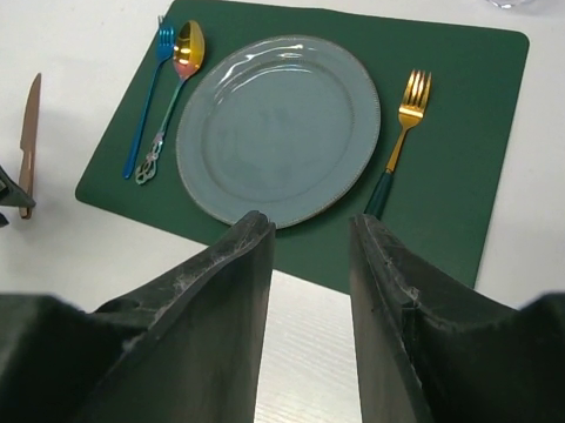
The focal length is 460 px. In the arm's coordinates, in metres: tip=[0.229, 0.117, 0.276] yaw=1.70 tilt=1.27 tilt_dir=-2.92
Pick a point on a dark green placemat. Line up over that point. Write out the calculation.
Dark green placemat: at (441, 201)
Where the gripper would land: (398, 301)
Error right in the picture ≈ 0.043 m
Error up in the picture ≈ 0.087 m
Picture right, in the arm's axes = (cos(yaw), sin(yaw)) = (cos(1.70), sin(1.70)) = (-0.129, 0.992)
Picture up, in the arm's axes = (-sin(yaw), cos(yaw)) = (-0.992, -0.129)
Move = error right · picture right + error up · picture up = 0.043 · (-0.129, 0.992) + 0.087 · (-0.992, -0.129) = (-0.092, 0.031) m
Goal = tip + move = (0.229, 0.117) + (-0.092, 0.031) = (0.137, 0.148) m
Length of the move = √((-0.092)² + 0.031²) = 0.097 m
Lined up before the move (within 0.02 m)? 0.097 ≥ 0.02, so no
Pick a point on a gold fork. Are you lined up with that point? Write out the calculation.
Gold fork: at (411, 109)
Where the gripper would land: (398, 301)
Error right in the picture ≈ 0.023 m
Error up in the picture ≈ 0.182 m
Picture right, in the arm's axes = (cos(yaw), sin(yaw)) = (cos(1.70), sin(1.70)) = (-0.129, 0.992)
Picture up, in the arm's axes = (-sin(yaw), cos(yaw)) = (-0.992, -0.129)
Move = error right · picture right + error up · picture up = 0.023 · (-0.129, 0.992) + 0.182 · (-0.992, -0.129) = (-0.184, -0.001) m
Goal = tip + move = (0.229, 0.117) + (-0.184, -0.001) = (0.045, 0.116) m
Length of the move = √((-0.184)² + (-0.001)²) = 0.184 m
Lined up (within 0.02 m)? 0.184 ≥ 0.02, so no
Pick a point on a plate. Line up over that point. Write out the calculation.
Plate: at (276, 139)
Where the gripper would land: (398, 301)
Error right in the picture ≈ -0.118 m
Error up in the picture ≈ 0.166 m
Picture right, in the arm's axes = (cos(yaw), sin(yaw)) = (cos(1.70), sin(1.70)) = (-0.129, 0.992)
Picture up, in the arm's axes = (-sin(yaw), cos(yaw)) = (-0.992, -0.129)
Move = error right · picture right + error up · picture up = -0.118 · (-0.129, 0.992) + 0.166 · (-0.992, -0.129) = (-0.149, -0.138) m
Goal = tip + move = (0.229, 0.117) + (-0.149, -0.138) = (0.080, -0.021) m
Length of the move = √((-0.149)² + (-0.138)²) = 0.203 m
Lined up before the move (within 0.02 m)? 0.203 ≥ 0.02, so no
